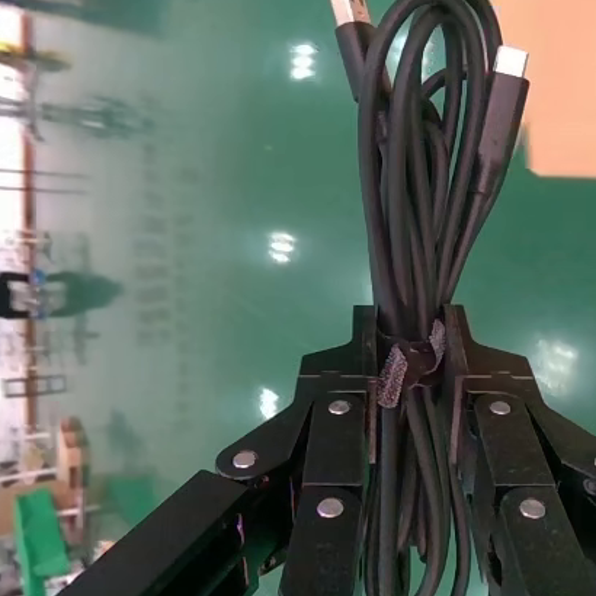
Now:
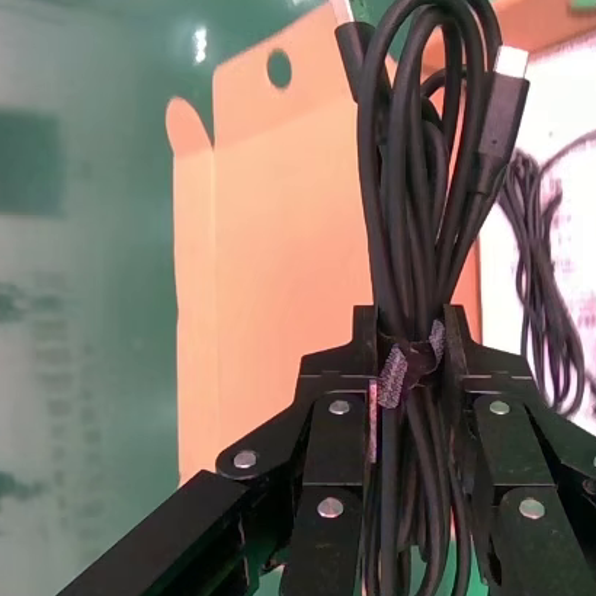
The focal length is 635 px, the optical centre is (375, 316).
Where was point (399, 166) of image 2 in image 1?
moved
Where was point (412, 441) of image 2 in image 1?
moved
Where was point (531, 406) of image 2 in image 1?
on the gripper
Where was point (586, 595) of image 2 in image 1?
on the gripper
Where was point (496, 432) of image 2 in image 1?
on the gripper
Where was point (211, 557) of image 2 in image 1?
on the gripper
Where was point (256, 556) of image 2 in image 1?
on the gripper
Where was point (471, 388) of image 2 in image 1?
on the gripper
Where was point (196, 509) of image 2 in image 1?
on the gripper
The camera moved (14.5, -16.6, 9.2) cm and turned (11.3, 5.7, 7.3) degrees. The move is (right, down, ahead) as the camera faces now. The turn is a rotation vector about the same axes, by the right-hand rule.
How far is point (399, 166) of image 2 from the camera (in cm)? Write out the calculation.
In image 1: it moved, so can't triangulate
Estimated depth ≈ 14.2 cm
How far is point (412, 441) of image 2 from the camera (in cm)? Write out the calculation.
In image 1: it moved, so can't triangulate
Estimated depth ≈ 15.6 cm
